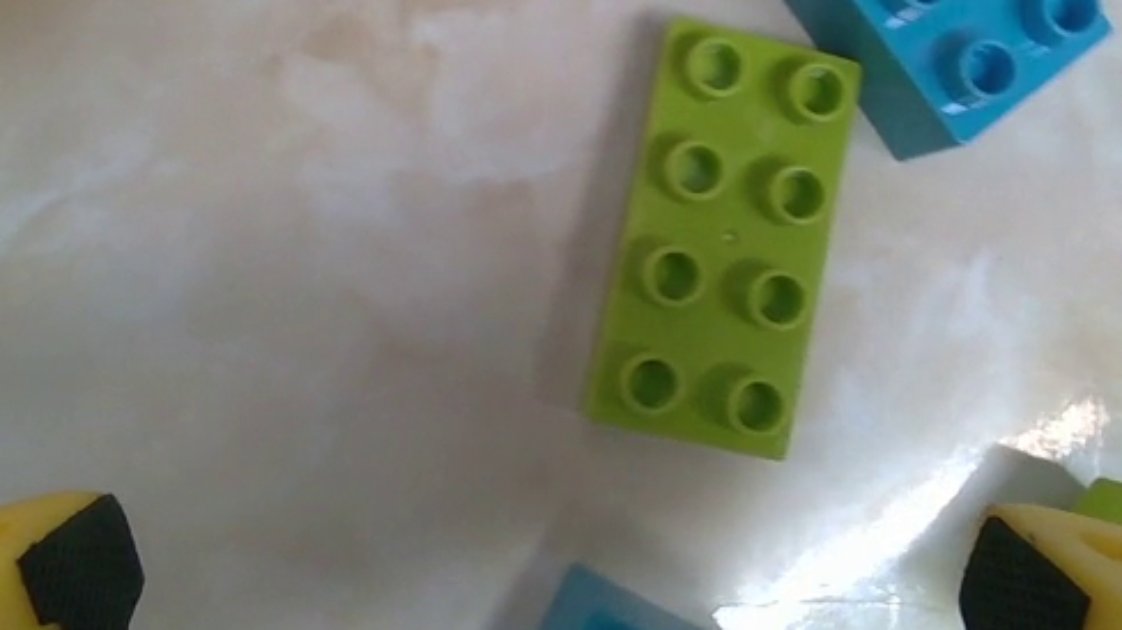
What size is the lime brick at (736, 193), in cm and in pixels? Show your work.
Physical span ≈ 6.2 cm
Edges: (683, 437), (770, 40)
Apparent span = √((770 - 683)² + (437 - 40)²) = 406 px
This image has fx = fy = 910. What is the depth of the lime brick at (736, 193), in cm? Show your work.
Depth = focal length · physical span / apparent span = 910 · 6.2 / 406 = 13.9 cm
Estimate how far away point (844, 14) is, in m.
0.14
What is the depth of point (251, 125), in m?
0.14
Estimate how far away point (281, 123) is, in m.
0.14
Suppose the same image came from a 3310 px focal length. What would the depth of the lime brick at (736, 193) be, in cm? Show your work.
Depth = focal length · physical span / apparent span = 3310 · 6.2 / 406 = 50.5 cm
